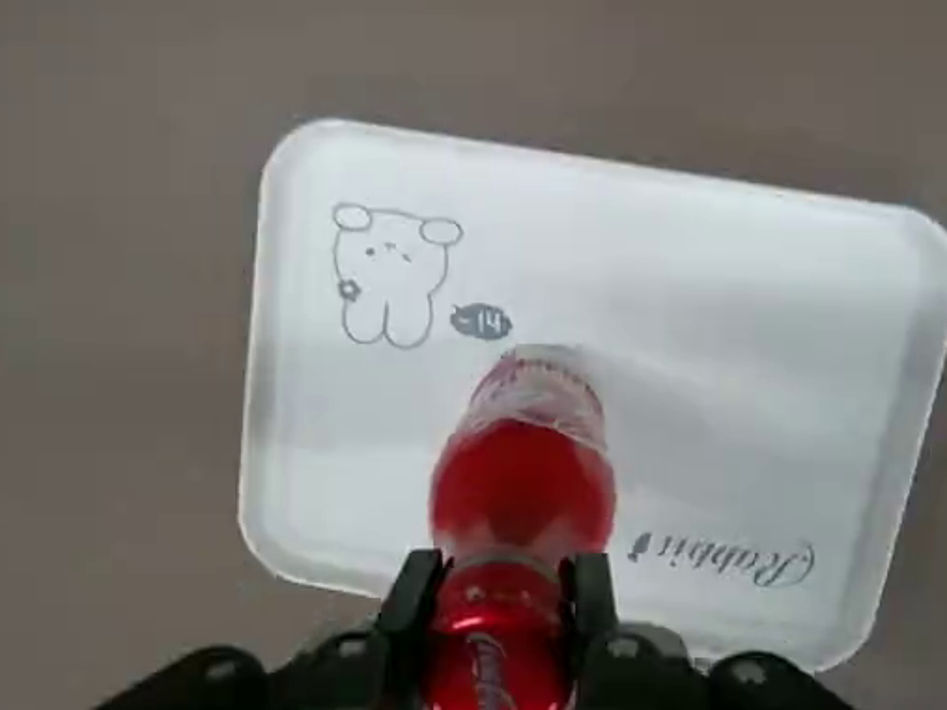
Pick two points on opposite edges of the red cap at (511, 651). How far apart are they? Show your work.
True size: about 2.3 cm
Edges: (432, 641), (564, 658)
Apparent size = sqrt((564 - 432)^2 + (658 - 641)^2) = 133 px
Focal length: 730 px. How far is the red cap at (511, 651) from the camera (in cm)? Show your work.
Distance = focal length * true size / apparent size = 730 * 2.3 / 133 = 12.6 cm
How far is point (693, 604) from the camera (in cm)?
35.0
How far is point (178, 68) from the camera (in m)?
0.321
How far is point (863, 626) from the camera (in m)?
0.345
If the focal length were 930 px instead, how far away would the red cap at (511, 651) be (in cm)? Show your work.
Distance = focal length * true size / apparent size = 930 * 2.3 / 133 = 16.1 cm
